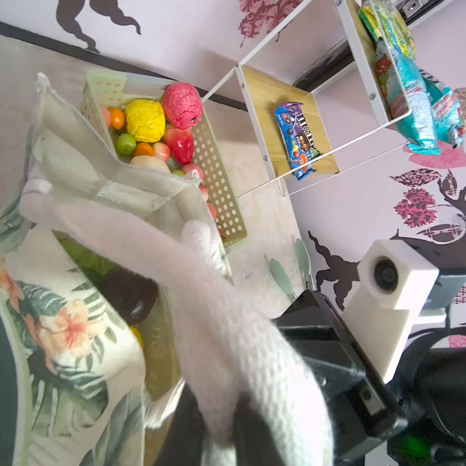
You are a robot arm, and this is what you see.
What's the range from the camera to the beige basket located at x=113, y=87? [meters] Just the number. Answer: 0.407
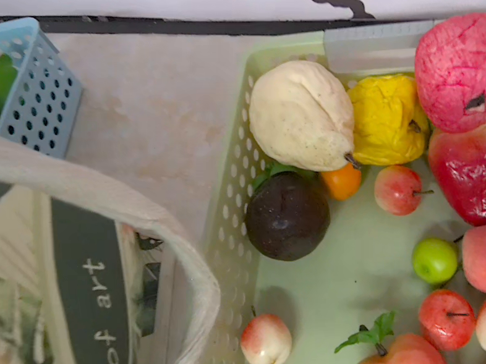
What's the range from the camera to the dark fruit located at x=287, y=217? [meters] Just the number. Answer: 0.285
